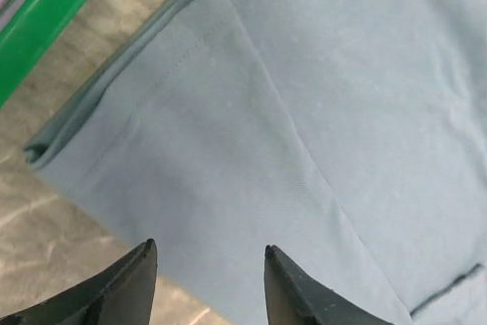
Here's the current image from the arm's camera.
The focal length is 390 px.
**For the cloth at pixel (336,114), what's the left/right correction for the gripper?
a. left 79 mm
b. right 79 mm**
b

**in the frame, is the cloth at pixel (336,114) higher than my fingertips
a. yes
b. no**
a

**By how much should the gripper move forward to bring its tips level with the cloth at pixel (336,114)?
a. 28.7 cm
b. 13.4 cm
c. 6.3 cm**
b

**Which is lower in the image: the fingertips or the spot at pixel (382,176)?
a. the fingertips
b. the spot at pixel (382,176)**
a

